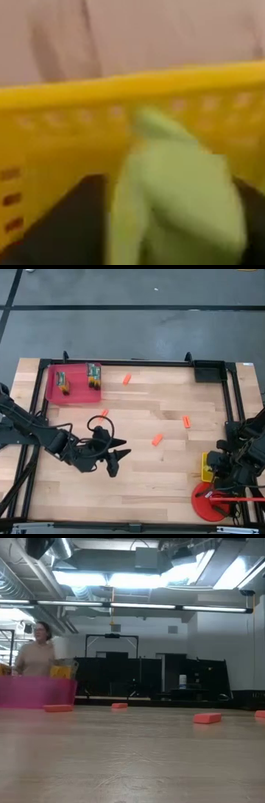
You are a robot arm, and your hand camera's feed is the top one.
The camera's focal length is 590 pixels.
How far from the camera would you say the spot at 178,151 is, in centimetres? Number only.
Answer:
8.9
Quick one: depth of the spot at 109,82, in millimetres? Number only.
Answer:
109
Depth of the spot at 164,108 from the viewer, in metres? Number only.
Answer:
0.120
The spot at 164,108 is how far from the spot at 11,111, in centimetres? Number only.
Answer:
3.1
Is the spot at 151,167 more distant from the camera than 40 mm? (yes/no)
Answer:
Yes.
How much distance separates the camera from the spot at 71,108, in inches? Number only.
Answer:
4.4
